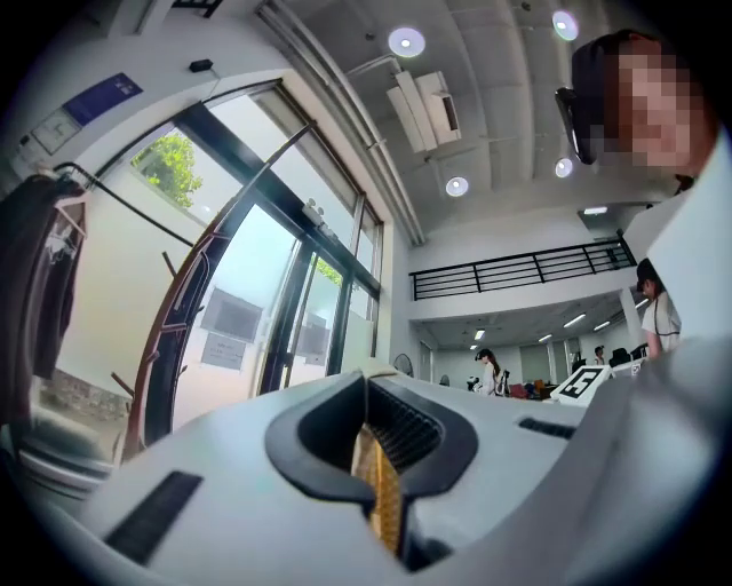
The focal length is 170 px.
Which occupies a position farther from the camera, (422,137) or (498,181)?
(498,181)

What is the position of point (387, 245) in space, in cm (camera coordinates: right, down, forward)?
(52.1, -96.2, 377.9)

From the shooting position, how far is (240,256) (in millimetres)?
1201

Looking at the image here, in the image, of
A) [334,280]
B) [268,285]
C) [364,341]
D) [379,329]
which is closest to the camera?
[268,285]

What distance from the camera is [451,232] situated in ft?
14.95

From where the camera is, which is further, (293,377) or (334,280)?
(334,280)

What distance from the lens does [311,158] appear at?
2299 mm

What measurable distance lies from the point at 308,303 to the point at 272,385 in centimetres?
86.1

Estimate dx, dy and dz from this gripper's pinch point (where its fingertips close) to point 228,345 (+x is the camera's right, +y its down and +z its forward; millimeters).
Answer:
(-974, 352, 903)

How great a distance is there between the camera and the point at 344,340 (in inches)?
83.79

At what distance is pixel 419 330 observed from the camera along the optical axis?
4.64 m

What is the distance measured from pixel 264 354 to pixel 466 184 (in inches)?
189.92

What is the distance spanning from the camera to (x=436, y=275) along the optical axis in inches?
167.52

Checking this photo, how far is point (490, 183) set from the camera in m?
3.91

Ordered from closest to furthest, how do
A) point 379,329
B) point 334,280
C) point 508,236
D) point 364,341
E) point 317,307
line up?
1. point 317,307
2. point 334,280
3. point 364,341
4. point 379,329
5. point 508,236

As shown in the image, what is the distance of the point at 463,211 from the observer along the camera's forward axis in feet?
15.17

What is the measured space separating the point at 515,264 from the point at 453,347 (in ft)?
12.28

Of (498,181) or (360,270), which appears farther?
(498,181)

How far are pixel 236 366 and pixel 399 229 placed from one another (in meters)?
4.44

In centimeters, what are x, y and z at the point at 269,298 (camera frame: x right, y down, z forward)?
(-82.4, 8.6, 139.7)

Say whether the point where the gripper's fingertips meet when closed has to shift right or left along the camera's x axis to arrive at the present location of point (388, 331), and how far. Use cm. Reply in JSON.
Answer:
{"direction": "right", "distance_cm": 40.8}

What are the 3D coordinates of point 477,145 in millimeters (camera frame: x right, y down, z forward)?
(2806, -3525, 3072)

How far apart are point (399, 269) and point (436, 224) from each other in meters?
2.38

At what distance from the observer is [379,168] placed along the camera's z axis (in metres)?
3.17

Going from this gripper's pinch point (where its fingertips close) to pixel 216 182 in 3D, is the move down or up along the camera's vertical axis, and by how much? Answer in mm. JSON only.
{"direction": "up", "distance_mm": 935}

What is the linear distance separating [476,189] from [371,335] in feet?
16.81

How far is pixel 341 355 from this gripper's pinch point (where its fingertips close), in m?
2.05
